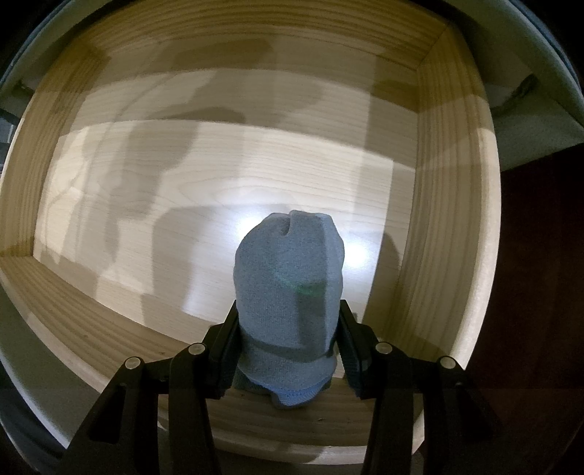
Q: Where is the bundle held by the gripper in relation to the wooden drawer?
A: The bundle is in the drawer.
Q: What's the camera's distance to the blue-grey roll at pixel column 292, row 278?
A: Approximately 82 mm.
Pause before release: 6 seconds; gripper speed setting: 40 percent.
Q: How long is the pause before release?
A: The pause before release is 6 seconds.
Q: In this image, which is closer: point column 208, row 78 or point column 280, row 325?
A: Point column 280, row 325.
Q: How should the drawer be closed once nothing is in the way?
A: Push it gently and evenly.
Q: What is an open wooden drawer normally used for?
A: It is normally used for storing household items.
